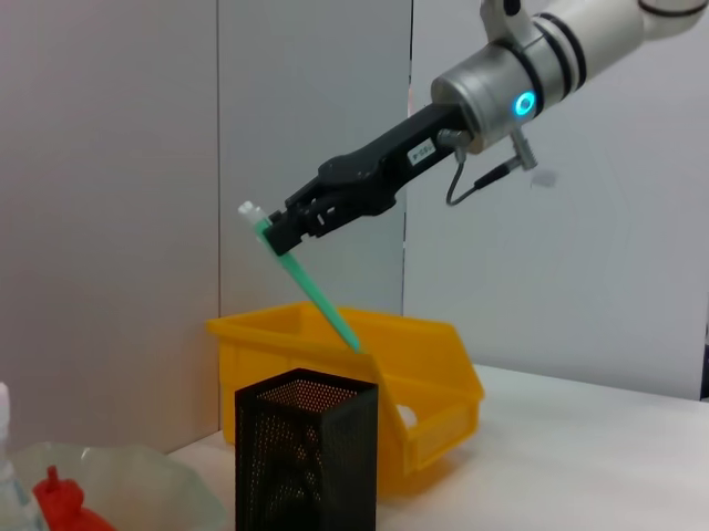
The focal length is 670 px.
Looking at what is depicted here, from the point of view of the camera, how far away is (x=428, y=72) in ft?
3.131

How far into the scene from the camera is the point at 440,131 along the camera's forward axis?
0.427m

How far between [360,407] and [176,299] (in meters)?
0.233

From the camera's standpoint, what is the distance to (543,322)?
3.013 ft

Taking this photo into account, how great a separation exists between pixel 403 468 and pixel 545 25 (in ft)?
1.071

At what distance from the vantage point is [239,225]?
669 millimetres

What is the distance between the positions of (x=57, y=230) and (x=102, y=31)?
6.08 inches

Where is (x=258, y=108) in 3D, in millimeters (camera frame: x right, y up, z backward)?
(-88, 161, -679)

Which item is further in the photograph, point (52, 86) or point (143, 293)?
point (143, 293)

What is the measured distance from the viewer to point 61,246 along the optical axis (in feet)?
1.645

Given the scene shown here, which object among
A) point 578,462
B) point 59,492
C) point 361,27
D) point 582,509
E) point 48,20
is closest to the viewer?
point 59,492

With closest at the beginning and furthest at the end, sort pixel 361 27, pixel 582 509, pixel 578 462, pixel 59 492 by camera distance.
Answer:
pixel 59 492 → pixel 582 509 → pixel 578 462 → pixel 361 27

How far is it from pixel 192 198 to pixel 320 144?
21.9 centimetres

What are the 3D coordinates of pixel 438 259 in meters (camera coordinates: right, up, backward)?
(0.132, 0.013, -0.976)

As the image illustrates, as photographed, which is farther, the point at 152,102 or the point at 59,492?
the point at 152,102

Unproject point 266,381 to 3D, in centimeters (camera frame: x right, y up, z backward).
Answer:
(-5.7, -8.0, -47.7)

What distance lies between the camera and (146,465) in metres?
0.471

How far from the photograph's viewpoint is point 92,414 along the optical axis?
54.1 cm

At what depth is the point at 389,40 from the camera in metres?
0.903

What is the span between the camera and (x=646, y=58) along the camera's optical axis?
83.0 cm

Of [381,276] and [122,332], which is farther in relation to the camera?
[381,276]

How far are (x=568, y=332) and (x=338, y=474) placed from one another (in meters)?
0.561

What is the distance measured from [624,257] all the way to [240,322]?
510 millimetres
